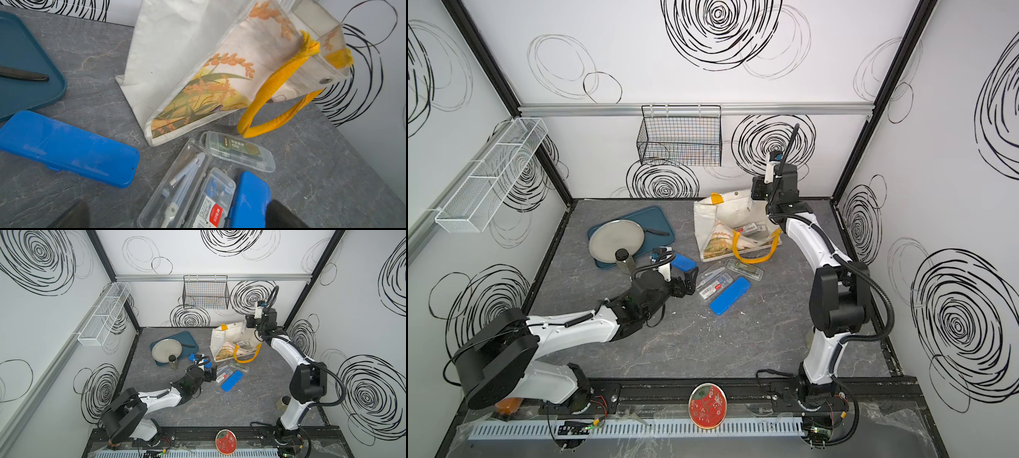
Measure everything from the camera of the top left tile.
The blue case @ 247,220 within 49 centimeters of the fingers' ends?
Yes
